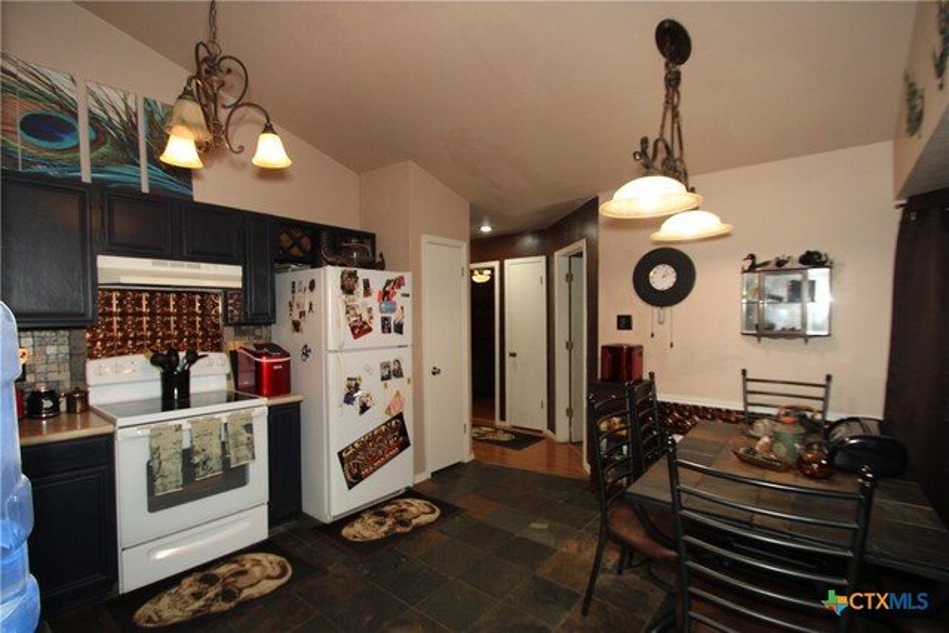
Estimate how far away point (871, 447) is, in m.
1.767
